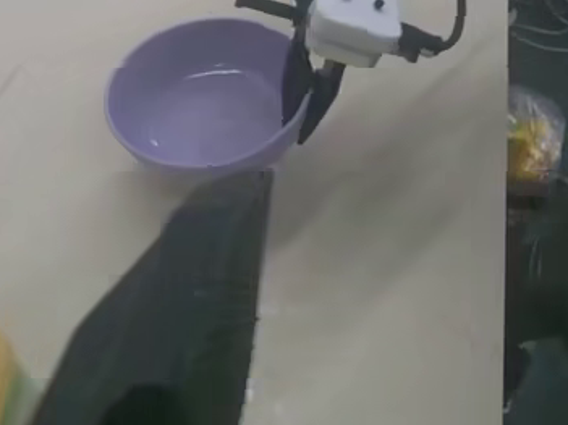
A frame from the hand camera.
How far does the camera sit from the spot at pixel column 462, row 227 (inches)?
about 16.5 inches

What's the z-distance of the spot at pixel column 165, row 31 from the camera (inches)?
about 17.1 inches

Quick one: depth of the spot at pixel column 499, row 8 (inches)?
about 21.0 inches

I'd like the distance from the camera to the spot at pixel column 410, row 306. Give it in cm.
about 39.1 centimeters

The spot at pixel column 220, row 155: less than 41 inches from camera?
yes

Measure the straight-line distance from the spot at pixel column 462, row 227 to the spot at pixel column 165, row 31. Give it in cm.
about 23.8 centimeters

